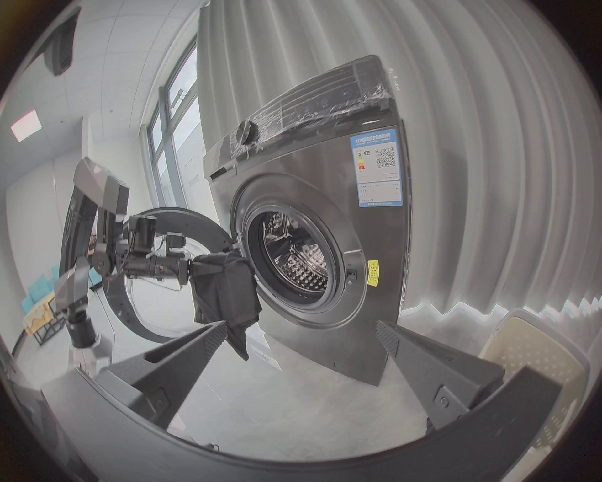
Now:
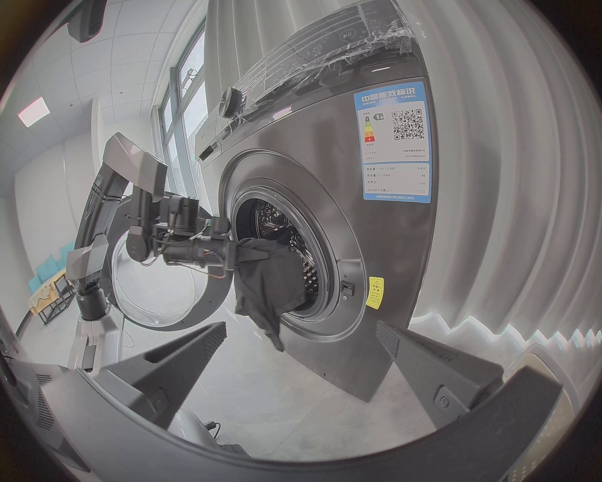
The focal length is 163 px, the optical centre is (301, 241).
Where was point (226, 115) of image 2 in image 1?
[244, 143]
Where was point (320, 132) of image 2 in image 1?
[326, 162]
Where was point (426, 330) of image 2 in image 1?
[421, 319]
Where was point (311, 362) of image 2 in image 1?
[321, 356]
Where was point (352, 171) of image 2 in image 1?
[350, 189]
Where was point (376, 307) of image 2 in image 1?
[375, 284]
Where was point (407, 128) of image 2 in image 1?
[385, 160]
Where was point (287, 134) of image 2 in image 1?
[301, 162]
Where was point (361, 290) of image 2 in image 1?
[362, 274]
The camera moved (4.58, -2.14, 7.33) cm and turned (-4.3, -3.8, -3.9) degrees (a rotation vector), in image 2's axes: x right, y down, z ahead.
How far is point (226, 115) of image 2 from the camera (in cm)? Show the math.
Match in image 1: (244, 143)
Lens distortion: too large to triangulate
Depth by eye ≈ 23.4 cm
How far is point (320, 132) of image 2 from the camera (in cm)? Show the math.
Match in image 1: (326, 162)
Lens distortion: too large to triangulate
Depth by eye ≈ 16.3 cm
